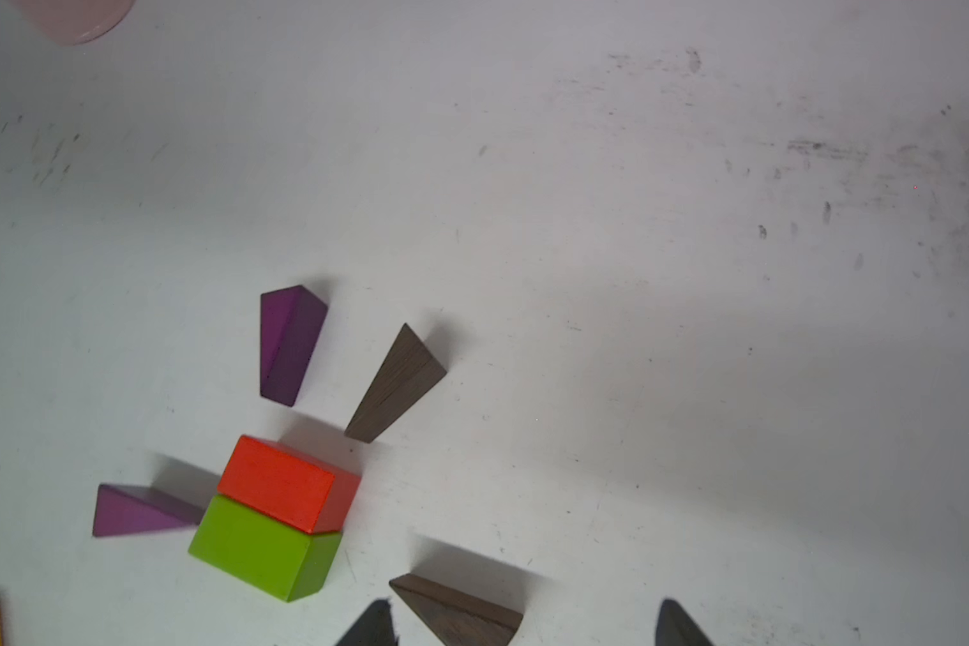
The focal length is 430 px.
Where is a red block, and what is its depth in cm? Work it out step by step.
Position in the image: (288, 485)
Edge pixels: (229, 461), (348, 511)
Span in pixels = sqrt((348 - 229)**2 + (511 - 461)**2) = 129 px
Actual span ~ 6.7 cm
Distance from the camera = focal length * actual span / span in pixels = 430 * 6.7 / 129 = 22.3 cm
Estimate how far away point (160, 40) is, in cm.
36.5
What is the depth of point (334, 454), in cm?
25.4
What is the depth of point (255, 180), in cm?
31.5
